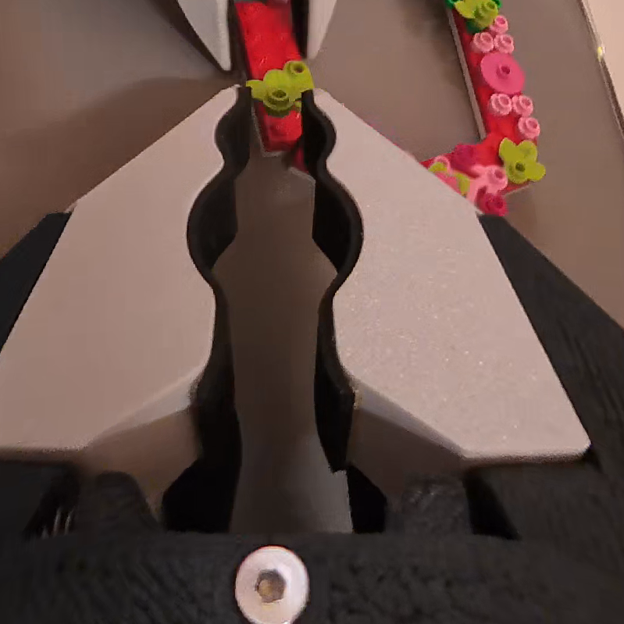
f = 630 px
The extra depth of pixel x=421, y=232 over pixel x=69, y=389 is 2.0 centimetres.
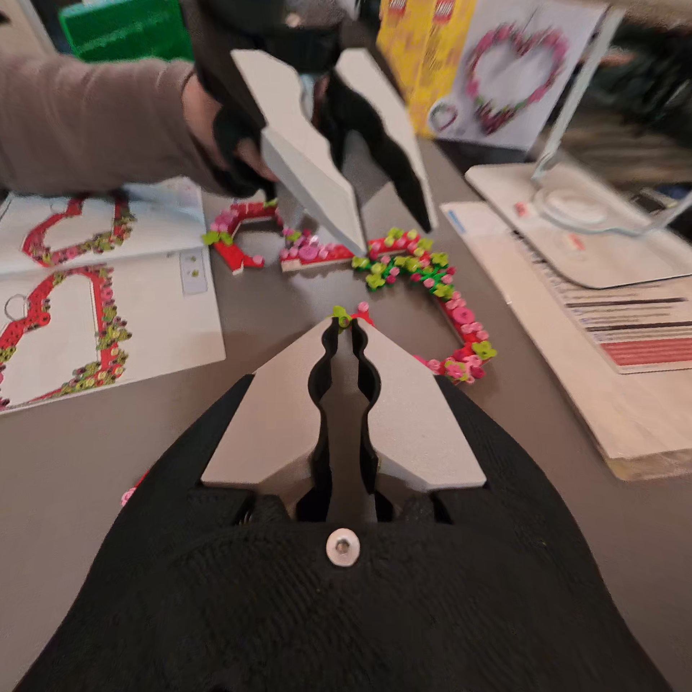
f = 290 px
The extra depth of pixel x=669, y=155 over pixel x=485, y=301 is 232.9 centimetres.
